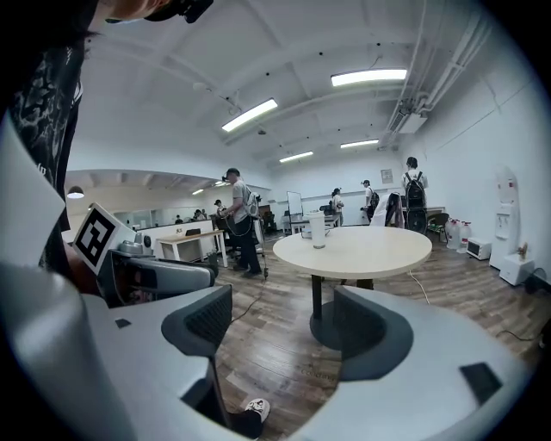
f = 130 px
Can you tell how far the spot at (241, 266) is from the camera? Looking through the camera, the spot at (241, 266) is about 2.37m away.
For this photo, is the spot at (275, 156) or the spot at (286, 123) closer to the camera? Of the spot at (275, 156) and the spot at (286, 123), the shallower in depth is the spot at (286, 123).
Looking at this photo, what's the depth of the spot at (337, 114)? From where the picture was taken, the spot at (337, 114) is about 2.92m away.
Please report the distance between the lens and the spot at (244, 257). The camera is separated from the spot at (244, 257) by 2.25m.
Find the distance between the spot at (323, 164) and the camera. The distance from the camera to the spot at (323, 164) is 5.28m.
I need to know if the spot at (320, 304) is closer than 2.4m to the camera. Yes
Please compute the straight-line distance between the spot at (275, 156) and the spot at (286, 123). The distance from the spot at (275, 156) to the spot at (286, 123) is 1.80m.
